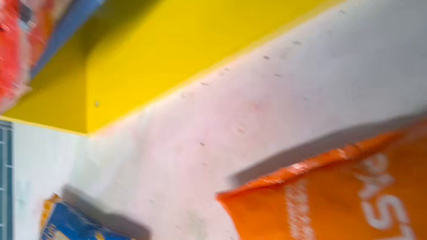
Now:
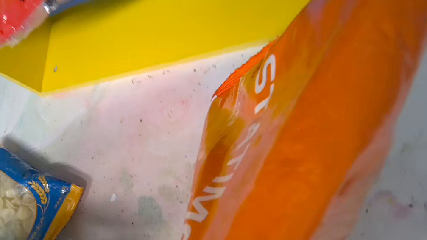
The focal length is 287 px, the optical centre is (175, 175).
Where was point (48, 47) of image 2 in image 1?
[86, 80]
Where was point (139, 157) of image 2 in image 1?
[208, 194]
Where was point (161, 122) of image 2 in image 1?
[230, 142]
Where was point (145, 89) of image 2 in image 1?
[200, 101]
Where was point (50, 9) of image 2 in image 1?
[36, 31]
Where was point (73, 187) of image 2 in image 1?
out of view
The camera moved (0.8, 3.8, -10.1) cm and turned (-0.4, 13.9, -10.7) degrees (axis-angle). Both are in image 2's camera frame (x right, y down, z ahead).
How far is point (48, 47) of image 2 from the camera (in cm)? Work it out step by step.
Match in image 1: (86, 80)
Lens distortion: small, but non-square pixels can throw off triangulation
Depth by eye ≈ 51.2 cm
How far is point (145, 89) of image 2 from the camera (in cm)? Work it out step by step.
Match in image 1: (200, 101)
Lens distortion: small, but non-square pixels can throw off triangulation
Depth by eye ≈ 40.1 cm
